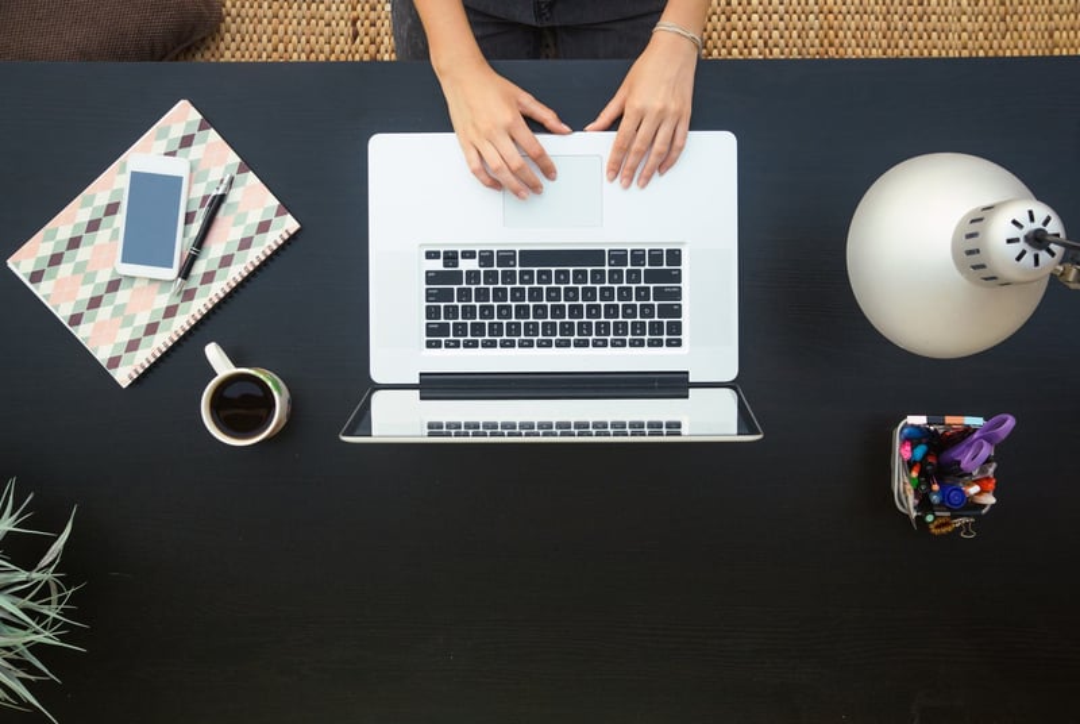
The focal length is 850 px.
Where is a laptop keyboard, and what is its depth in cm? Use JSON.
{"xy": [552, 297], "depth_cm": 89.7}
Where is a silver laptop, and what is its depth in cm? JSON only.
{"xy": [551, 297], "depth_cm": 89.7}
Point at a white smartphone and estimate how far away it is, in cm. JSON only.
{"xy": [153, 216], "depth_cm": 91.3}
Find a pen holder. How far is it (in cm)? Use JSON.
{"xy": [947, 470], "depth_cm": 87.2}
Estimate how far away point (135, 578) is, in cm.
92.1
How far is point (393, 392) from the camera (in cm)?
89.9
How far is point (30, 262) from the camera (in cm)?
92.2
